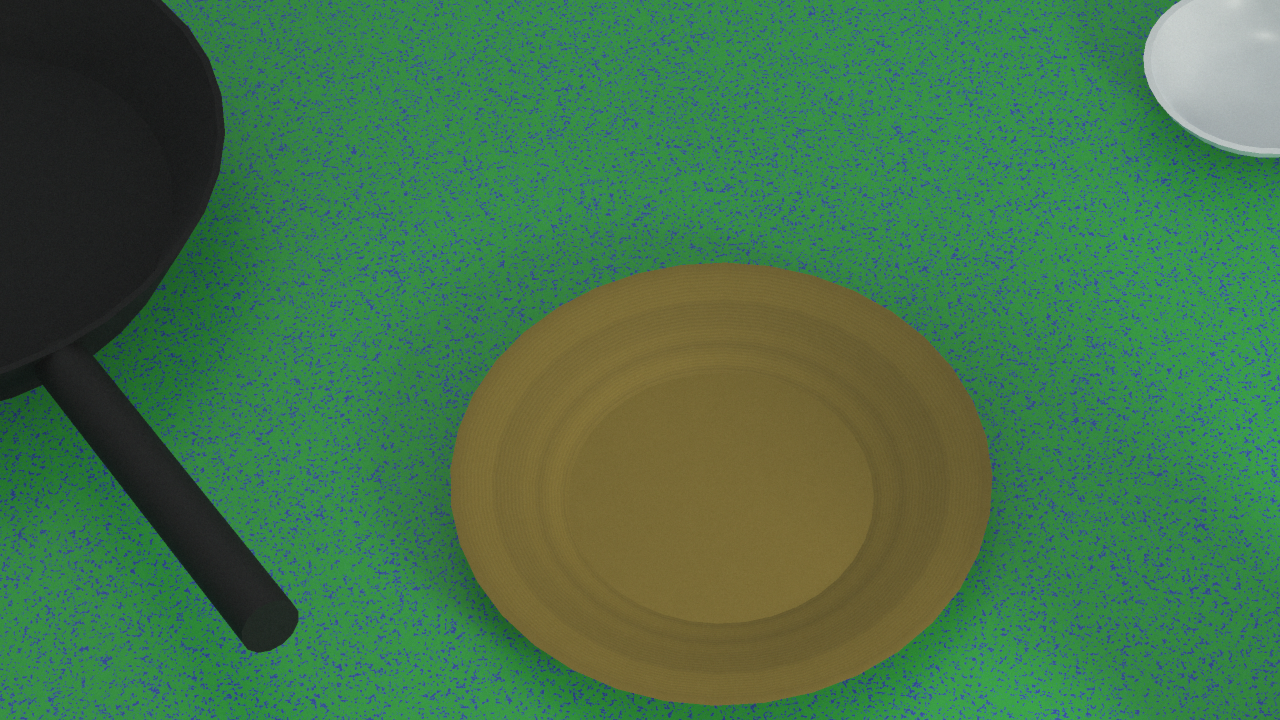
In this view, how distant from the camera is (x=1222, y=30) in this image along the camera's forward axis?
1227 millimetres

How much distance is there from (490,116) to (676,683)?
29.8 centimetres

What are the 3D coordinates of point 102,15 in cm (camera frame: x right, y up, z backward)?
(-22.5, 14.4, -122.1)

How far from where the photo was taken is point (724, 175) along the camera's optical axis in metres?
1.197

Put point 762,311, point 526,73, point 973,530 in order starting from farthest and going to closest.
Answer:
point 526,73, point 762,311, point 973,530

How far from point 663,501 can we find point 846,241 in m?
0.149

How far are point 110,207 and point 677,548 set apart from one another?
0.942 ft

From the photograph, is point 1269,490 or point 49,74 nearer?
point 1269,490

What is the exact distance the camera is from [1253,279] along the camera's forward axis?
3.792 ft

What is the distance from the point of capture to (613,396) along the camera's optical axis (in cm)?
112.2

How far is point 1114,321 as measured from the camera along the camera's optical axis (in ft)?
3.756

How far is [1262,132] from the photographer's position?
1.198 metres

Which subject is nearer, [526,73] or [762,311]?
[762,311]

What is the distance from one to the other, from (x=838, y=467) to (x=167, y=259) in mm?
269

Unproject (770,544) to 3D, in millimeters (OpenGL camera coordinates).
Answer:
(48, -68, -1080)

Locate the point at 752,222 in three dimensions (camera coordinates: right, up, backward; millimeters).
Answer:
(46, 56, -1181)

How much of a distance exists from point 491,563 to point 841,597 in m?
0.128

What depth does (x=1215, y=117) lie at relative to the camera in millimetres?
1204

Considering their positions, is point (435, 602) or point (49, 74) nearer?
point (435, 602)

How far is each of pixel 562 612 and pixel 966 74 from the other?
12.60 inches

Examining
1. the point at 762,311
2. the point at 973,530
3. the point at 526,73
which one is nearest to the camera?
the point at 973,530

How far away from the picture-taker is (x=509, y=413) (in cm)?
110.7

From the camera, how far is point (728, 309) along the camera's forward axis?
113.7 cm
